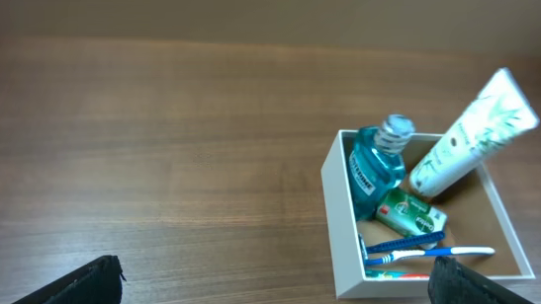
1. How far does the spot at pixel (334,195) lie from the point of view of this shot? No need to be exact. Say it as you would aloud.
four hundred five millimetres
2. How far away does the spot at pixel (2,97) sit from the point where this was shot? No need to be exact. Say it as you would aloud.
five hundred ten millimetres
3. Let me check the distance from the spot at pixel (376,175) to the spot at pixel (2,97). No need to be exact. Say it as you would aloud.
five hundred seventy-two millimetres
